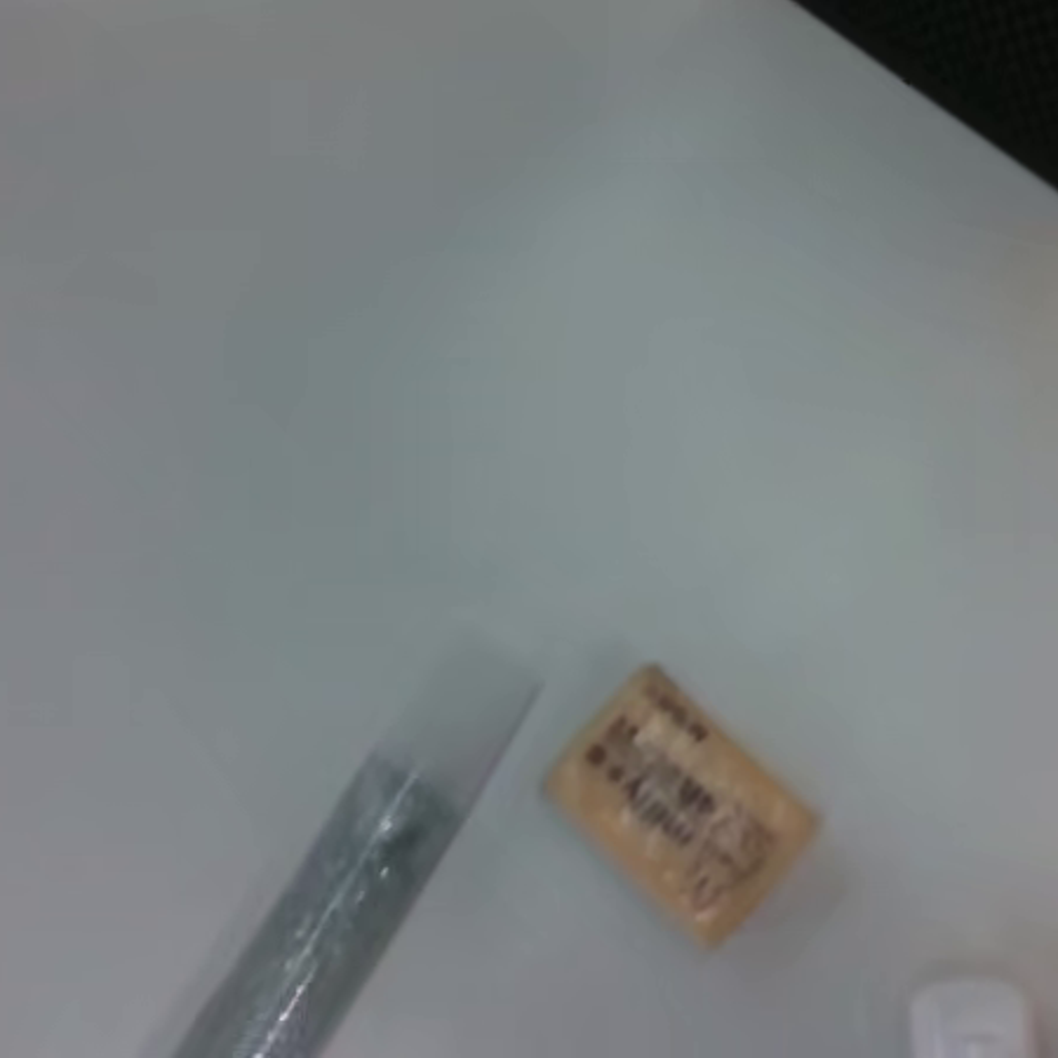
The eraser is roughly 2.2 centimeters across.
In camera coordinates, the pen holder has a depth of 18.8 centimeters.
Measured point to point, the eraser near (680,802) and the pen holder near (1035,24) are 11.2 centimeters apart.
